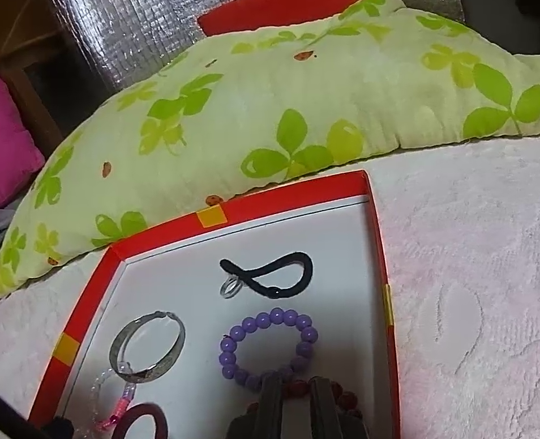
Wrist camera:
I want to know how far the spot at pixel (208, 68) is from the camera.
17.2 in

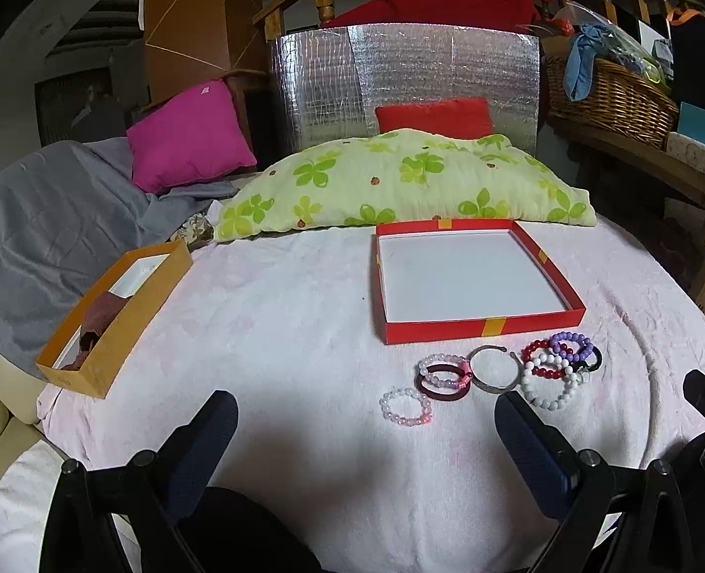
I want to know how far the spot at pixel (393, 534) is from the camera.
7.2 in

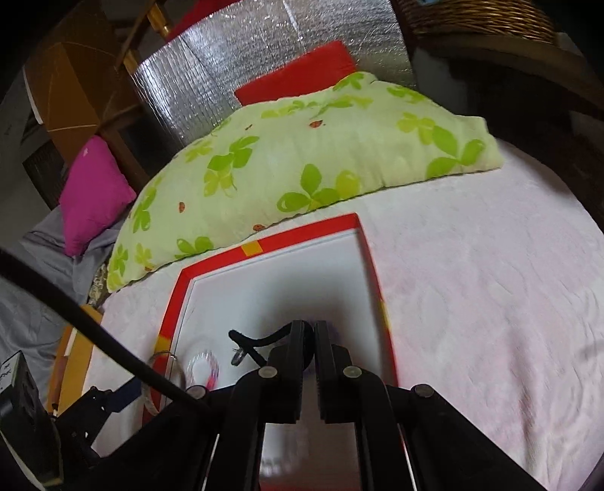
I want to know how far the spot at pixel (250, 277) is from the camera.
11.2 in

